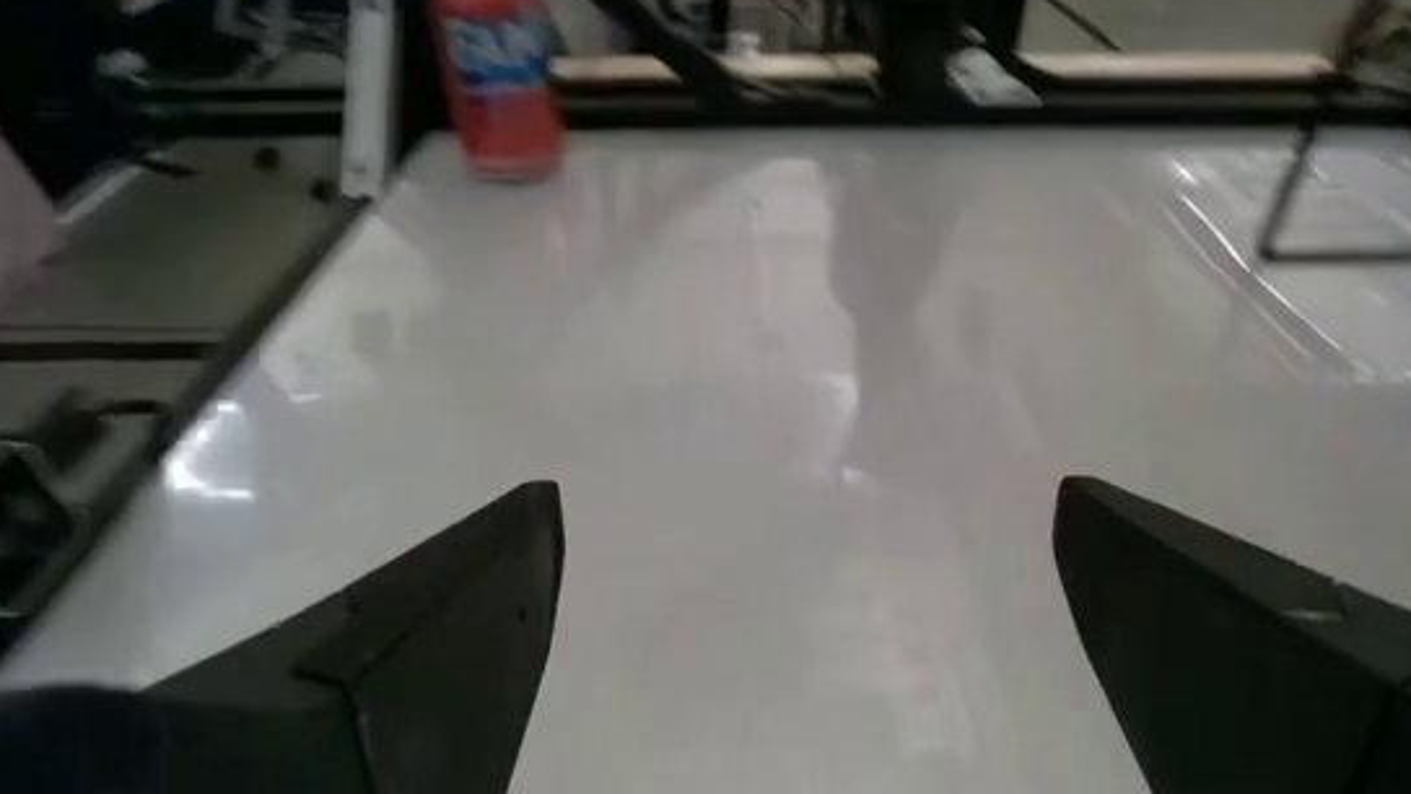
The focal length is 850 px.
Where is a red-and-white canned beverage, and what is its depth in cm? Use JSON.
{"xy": [491, 16], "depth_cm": 47.3}
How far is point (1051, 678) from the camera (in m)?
0.251
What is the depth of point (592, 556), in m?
0.292
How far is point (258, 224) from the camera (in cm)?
50.1
